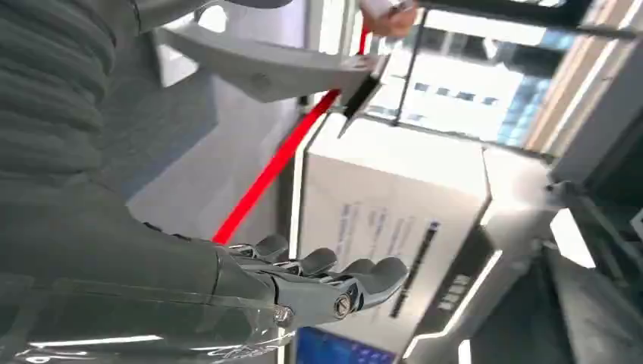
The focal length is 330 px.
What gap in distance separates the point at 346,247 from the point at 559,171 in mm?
2467

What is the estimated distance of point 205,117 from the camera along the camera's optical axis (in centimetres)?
209.6

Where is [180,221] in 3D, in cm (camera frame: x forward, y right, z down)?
(208.3, -90.0, 23.9)

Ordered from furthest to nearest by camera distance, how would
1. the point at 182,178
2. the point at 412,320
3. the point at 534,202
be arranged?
the point at 412,320 → the point at 534,202 → the point at 182,178

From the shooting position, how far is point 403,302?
432.8cm

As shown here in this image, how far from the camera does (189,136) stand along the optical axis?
6.474ft

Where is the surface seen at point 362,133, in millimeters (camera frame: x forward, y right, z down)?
(3909, 483, -610)

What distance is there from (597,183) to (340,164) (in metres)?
2.51

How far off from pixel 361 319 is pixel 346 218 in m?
1.90

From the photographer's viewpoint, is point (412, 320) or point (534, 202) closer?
point (534, 202)

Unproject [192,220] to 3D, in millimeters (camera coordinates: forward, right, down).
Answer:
(2226, -879, 245)

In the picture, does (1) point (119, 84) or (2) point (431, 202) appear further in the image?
(2) point (431, 202)

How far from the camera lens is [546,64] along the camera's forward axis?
11.273 ft

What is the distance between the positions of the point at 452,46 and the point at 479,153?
1.22 metres

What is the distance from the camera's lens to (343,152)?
3.59 metres

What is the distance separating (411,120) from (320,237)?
1857 millimetres

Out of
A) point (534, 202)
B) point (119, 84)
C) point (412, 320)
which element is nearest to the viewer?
point (119, 84)

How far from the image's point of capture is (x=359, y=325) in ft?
16.08

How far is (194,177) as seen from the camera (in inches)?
83.44

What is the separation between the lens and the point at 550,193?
126.19 inches

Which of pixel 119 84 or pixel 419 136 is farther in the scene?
pixel 419 136

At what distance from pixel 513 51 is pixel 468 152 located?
1.14 meters

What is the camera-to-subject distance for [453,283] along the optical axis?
390.2cm
